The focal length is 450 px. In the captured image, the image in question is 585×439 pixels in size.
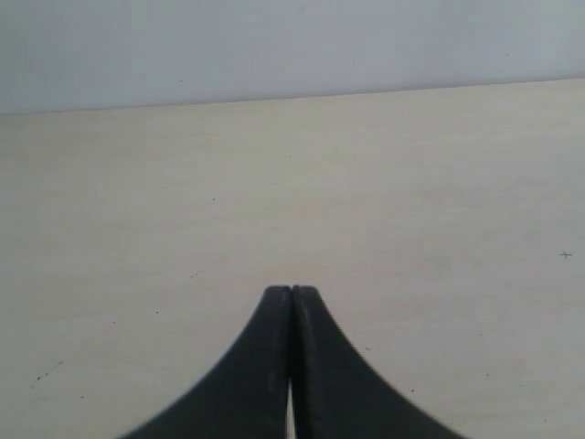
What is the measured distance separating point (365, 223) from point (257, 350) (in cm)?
35.4

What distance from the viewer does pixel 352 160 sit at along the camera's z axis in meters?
0.526

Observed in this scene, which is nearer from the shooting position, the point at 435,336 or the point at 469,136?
the point at 435,336

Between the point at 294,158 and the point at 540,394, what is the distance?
33.5 centimetres

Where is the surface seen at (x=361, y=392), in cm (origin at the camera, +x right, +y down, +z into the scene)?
(1.1, 3.0, 7.0)

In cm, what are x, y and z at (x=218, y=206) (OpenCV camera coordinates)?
(-7.3, 0.7, 45.3)

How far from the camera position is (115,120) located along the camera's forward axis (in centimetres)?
61.4

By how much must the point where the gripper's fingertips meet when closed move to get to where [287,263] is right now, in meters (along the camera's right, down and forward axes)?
(-0.004, 0.024, 0.265)

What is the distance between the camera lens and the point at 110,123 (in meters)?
0.604

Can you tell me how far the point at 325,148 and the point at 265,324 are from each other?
466 mm

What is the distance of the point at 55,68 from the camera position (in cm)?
59.8

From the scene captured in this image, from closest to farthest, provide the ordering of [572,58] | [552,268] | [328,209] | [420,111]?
[552,268]
[328,209]
[420,111]
[572,58]

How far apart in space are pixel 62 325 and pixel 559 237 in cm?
42.3

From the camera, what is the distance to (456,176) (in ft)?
1.635

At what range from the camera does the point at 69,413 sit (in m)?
0.279

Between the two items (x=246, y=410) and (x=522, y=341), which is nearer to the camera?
(x=246, y=410)

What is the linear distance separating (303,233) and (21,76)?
17.74 inches

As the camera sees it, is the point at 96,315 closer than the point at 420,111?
Yes

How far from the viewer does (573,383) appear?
293 millimetres

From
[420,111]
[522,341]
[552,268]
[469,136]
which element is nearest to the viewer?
[522,341]

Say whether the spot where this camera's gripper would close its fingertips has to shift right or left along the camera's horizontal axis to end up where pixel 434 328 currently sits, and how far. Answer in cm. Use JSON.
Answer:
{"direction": "right", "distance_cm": 10.3}

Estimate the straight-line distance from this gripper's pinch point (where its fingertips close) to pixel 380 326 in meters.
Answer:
0.229

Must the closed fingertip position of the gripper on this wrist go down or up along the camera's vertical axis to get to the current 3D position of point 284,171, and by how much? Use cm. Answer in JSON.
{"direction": "up", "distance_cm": 6.3}

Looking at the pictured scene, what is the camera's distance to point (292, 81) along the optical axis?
66.9cm

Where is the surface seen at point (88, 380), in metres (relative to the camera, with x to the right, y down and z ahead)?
(-0.132, 0.118, 0.297)

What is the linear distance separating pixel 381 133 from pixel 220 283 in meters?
0.318

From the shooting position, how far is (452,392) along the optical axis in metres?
0.289
